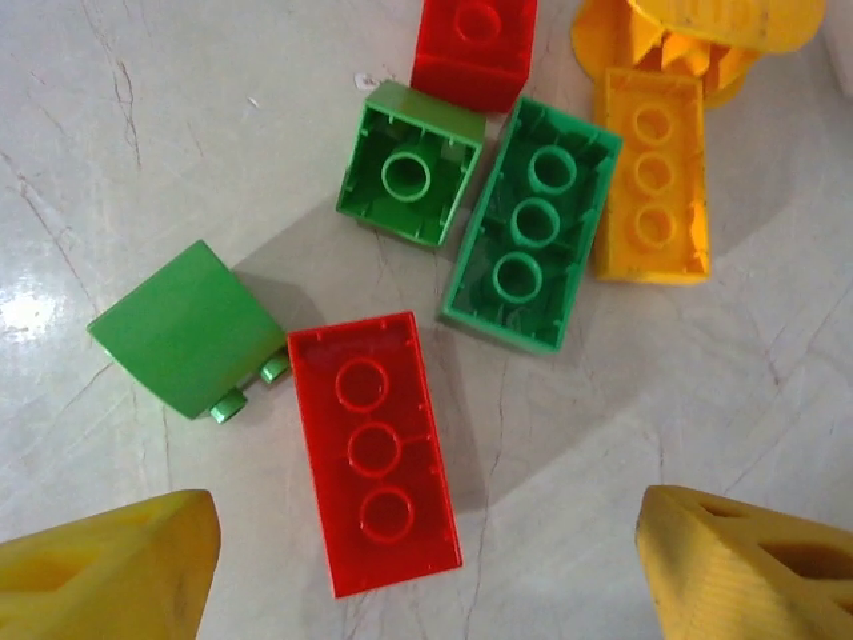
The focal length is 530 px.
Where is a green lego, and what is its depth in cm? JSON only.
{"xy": [419, 143], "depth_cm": 13.9}
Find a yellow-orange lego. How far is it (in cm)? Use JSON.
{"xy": [653, 227], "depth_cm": 15.5}
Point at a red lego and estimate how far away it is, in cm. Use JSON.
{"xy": [365, 407], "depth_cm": 12.8}
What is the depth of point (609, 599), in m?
0.151
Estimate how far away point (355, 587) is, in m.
0.121
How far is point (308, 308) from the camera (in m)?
0.150
